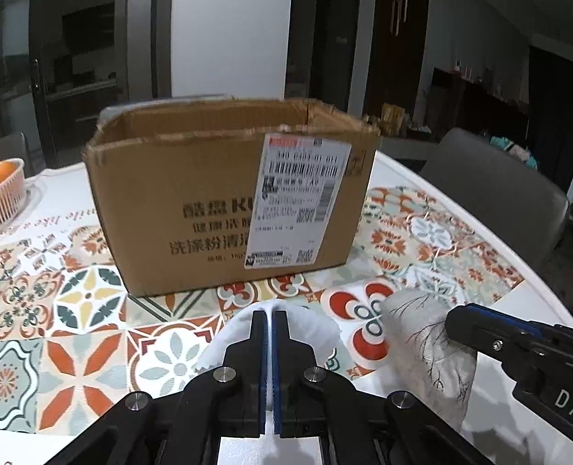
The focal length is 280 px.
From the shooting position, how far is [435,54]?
7.513 feet

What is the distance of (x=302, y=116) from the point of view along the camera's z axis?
1.116 feet

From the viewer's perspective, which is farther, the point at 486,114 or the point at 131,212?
the point at 486,114

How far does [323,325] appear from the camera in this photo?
141 millimetres

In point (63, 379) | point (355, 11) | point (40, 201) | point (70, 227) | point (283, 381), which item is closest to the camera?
point (283, 381)

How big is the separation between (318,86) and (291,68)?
0.442 metres

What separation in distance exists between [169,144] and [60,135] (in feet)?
11.624

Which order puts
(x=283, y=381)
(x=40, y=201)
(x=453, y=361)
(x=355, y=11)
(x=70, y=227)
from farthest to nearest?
1. (x=355, y=11)
2. (x=40, y=201)
3. (x=70, y=227)
4. (x=453, y=361)
5. (x=283, y=381)

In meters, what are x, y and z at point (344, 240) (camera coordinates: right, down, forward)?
(0.060, 0.008, 0.289)

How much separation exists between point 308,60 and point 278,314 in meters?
3.836

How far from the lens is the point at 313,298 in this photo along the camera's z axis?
271 mm

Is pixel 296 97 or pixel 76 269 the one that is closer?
pixel 76 269

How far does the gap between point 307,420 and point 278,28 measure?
5.155ft

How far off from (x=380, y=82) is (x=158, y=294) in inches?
109.06

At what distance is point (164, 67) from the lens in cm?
111.6

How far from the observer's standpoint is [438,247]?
365 millimetres

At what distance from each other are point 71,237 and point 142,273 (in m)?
0.191

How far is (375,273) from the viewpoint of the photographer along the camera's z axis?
30.9cm

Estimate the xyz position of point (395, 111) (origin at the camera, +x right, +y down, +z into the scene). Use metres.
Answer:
(0.983, -1.083, 2.245)

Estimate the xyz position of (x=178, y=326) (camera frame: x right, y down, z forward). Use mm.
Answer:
(-95, 83, 228)

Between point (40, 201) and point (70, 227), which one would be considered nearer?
point (70, 227)

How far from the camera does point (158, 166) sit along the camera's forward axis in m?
0.180

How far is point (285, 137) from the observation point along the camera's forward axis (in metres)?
0.200
